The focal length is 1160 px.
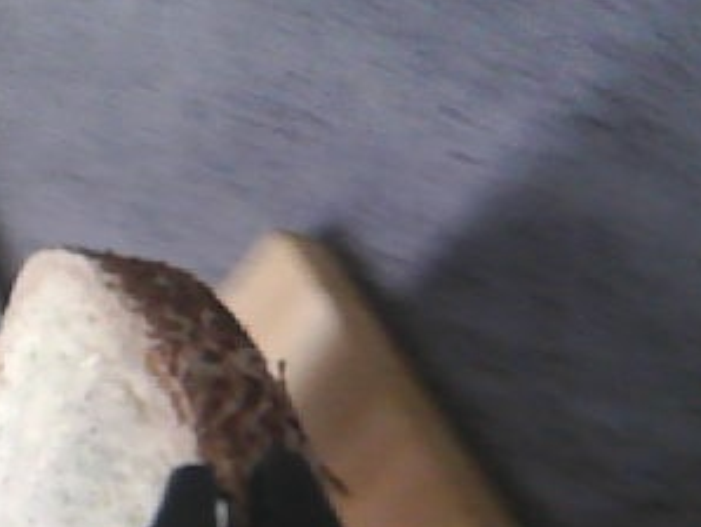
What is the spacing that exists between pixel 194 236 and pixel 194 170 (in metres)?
0.021

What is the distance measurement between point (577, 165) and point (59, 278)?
0.126 metres

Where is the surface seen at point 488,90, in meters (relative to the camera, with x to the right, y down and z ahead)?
(0.032, -0.040, 0.273)

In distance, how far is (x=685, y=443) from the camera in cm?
22.2

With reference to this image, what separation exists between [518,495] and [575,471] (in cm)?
1.3

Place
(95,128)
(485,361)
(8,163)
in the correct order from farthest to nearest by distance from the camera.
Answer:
(8,163), (95,128), (485,361)

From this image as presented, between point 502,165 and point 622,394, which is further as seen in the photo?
point 502,165

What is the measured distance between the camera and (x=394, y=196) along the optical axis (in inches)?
11.16

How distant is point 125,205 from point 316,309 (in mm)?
113

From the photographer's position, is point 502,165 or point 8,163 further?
point 8,163

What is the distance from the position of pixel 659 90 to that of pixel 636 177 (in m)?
0.019

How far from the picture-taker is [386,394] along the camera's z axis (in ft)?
0.817

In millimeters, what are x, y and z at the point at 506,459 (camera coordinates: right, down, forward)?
(32, 40, 244)

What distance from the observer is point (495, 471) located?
24.5 cm

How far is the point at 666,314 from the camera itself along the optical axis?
231mm

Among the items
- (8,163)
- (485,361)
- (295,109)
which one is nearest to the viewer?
(485,361)

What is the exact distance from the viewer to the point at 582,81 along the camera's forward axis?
0.842ft

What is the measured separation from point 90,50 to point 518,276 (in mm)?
201

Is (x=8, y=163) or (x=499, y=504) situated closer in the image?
(x=499, y=504)

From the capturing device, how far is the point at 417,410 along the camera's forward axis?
0.248 metres

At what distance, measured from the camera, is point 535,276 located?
251 mm

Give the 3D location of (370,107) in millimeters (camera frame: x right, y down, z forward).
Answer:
(5, -40, 296)

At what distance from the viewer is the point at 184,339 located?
144 millimetres
